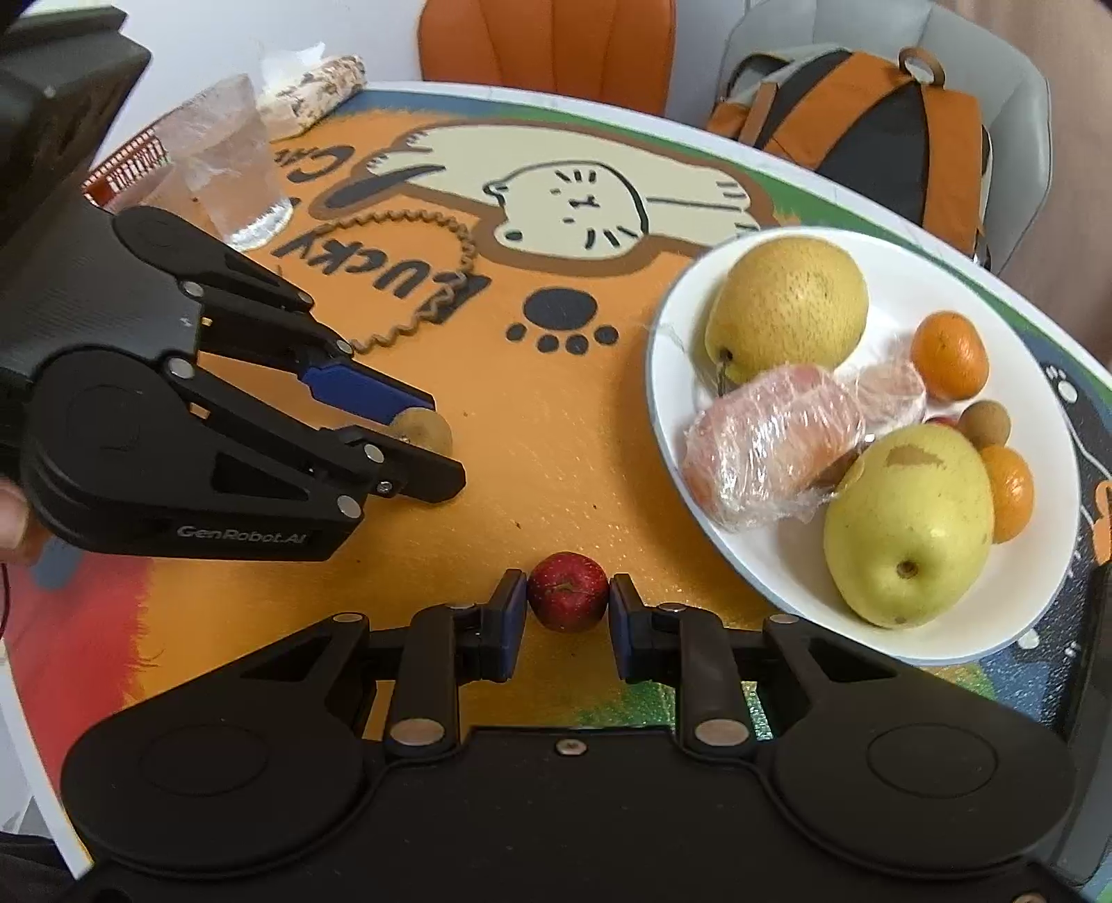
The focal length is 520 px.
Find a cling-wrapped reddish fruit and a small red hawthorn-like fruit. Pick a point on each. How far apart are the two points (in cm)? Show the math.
Cling-wrapped reddish fruit: pixel (773, 444), depth: about 15.2 cm
Small red hawthorn-like fruit: pixel (567, 590), depth: about 13.8 cm
Difference in the image plane: about 7.5 cm
Depth difference = 15.2 - 13.8 = 1.4 cm
Straight-line distance = sqrt(difference in the image plane^2 + depth difference^2) = sqrt(7.5^2 + 1.4^2) = 7.6 cm
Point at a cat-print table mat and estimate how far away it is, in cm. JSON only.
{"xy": [557, 444], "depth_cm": 21.5}
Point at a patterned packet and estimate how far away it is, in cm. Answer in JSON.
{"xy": [313, 86], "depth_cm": 40.9}
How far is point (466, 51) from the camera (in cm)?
74.9
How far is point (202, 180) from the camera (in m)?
0.244
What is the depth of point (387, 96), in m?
0.460
